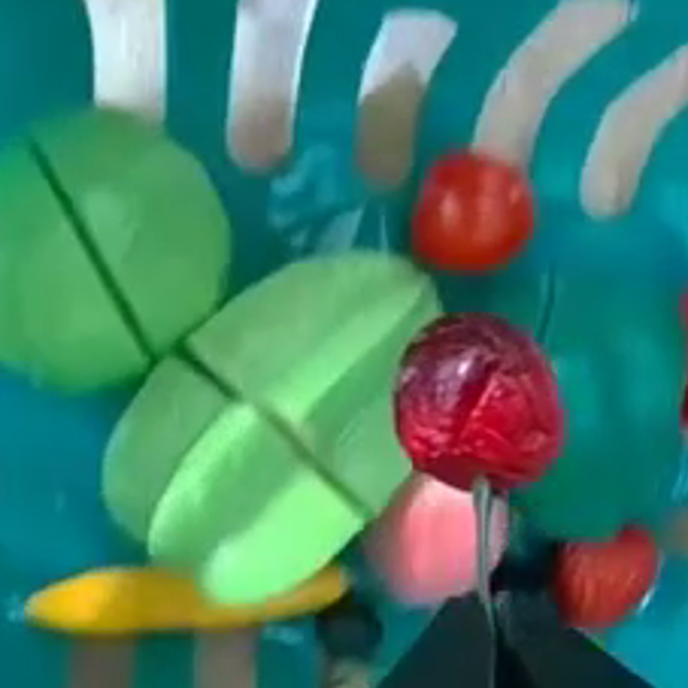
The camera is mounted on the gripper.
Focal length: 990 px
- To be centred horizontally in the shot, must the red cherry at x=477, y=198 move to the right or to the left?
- left
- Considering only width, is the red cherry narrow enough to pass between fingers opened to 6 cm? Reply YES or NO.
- YES
